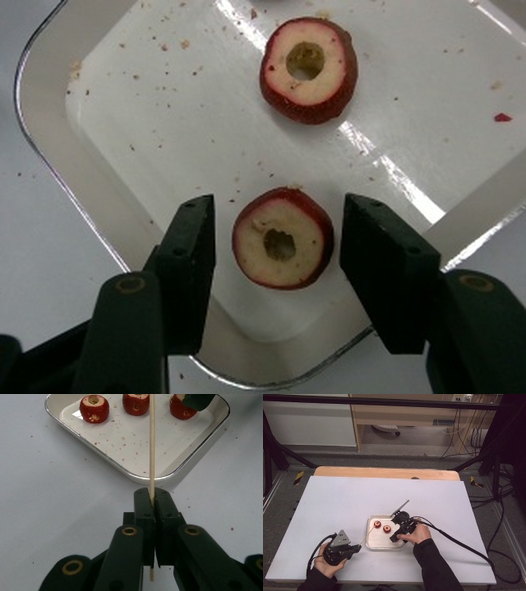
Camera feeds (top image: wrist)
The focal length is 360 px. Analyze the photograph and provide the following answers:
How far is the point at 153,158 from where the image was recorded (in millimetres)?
133

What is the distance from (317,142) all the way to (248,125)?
0.025 metres

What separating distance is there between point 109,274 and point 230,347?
5.6cm

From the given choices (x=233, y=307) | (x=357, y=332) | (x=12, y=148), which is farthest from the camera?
(x=12, y=148)

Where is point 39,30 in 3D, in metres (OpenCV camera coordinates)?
(-0.081, -0.061, 0.125)

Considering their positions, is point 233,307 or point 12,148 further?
point 12,148

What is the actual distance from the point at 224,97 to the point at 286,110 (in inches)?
1.19

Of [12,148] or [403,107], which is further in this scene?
[12,148]

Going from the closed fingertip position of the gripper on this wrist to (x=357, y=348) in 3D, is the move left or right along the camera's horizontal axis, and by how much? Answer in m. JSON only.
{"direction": "right", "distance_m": 0.027}

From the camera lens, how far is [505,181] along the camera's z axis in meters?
0.106

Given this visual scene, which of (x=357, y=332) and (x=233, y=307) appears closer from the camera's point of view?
(x=357, y=332)

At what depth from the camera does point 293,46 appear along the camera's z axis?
0.103 m

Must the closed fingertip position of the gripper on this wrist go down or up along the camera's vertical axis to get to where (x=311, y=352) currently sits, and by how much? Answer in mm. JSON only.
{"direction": "down", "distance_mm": 41}

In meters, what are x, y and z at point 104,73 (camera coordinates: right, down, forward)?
(-0.063, -0.049, 0.138)

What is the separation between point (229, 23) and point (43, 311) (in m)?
0.136

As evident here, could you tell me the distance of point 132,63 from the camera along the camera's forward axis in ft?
0.446

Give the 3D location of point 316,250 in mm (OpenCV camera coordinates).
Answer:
(15, 15, 100)

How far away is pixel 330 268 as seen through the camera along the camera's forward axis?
11.9 centimetres

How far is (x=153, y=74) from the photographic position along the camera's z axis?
134mm

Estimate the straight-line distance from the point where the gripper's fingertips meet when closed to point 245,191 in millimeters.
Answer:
18

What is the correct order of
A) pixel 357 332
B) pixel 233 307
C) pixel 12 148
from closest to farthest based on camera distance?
pixel 357 332
pixel 233 307
pixel 12 148

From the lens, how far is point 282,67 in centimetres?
10.4

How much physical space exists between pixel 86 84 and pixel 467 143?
140 mm

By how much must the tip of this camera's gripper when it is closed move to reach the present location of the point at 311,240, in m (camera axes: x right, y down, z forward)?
(0.010, 0.006, -0.012)

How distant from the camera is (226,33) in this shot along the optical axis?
129mm

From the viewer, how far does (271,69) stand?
104 millimetres

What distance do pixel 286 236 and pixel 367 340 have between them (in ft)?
0.151
